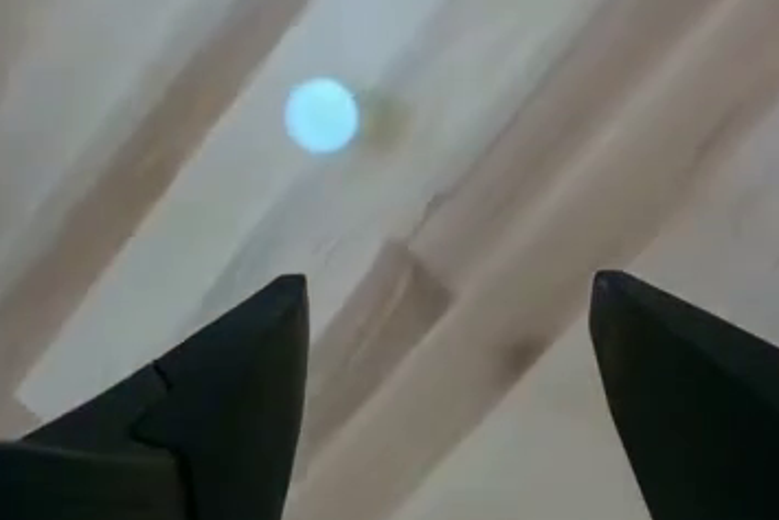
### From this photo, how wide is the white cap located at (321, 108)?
Roughly 2.6 centimetres

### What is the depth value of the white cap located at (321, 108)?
Roughly 24.9 centimetres

